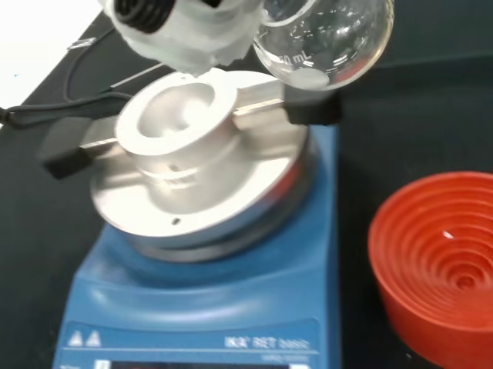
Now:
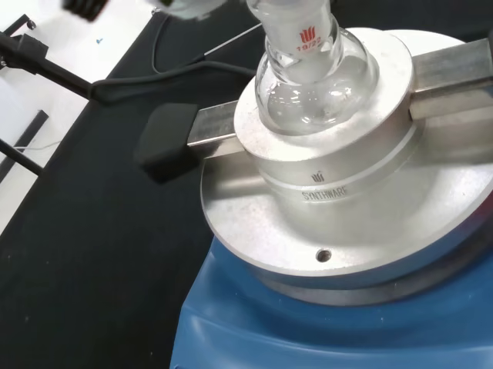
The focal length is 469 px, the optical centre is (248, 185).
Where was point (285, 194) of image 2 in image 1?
[154, 182]
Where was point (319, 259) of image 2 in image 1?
[172, 224]
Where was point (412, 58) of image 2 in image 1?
[238, 89]
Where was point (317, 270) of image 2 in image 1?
[171, 231]
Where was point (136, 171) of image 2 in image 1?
[44, 185]
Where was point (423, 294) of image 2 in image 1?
[248, 250]
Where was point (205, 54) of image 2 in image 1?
[112, 87]
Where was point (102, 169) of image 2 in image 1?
[12, 184]
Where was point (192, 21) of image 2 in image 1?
[104, 56]
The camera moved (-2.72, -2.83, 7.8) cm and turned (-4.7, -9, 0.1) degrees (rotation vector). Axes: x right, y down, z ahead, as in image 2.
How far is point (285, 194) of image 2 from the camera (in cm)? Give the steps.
Match in image 1: (154, 182)
Lens distortion: small
Corrected for the turn = (154, 182) rotated by (4.7, 9, -0.1) degrees = (229, 144)
Parallax in x = 229 - 285 = -56 px
Pixels from centre = 229 - 248 = -19 px
Depth = (focal length · move right - pixels from centre · move ahead) / parallax = (469 · (-2.72) - (-19) · 7.8) / (-56) = (-1275.68 - (-148.2)) / (-56) = -1127.48 / (-56) = 20.1 cm
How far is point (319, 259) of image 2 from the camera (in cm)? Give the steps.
Match in image 1: (172, 224)
Lens distortion: small
Corrected for the turn = (172, 224) rotated by (4.7, 9, -0.1) degrees = (247, 185)
Parallax in y = 185 - 259 = -74 px
Pixels from centre = 185 - 185 = 0 px
Depth = (focal length · move down - pixels from centre · move ahead) / parallax = (469 · (-2.83) - 0 · 7.8) / (-74) = (-1327.27 - 0) / (-74) = -1327.27 / (-74) = 17.9 cm
